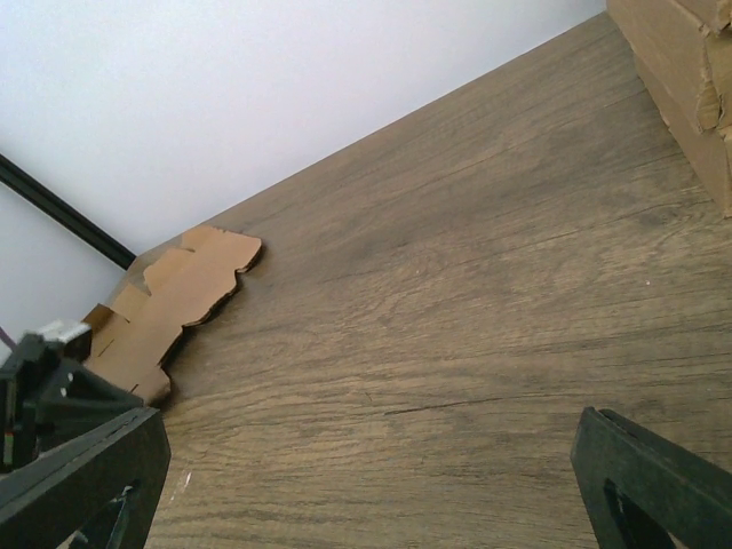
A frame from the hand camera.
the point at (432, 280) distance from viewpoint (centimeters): 33.6
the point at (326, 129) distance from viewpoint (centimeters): 63.7
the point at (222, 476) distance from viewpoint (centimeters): 33.5
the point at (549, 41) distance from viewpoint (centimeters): 46.4
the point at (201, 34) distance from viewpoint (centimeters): 56.5
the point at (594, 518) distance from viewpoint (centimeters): 8.7
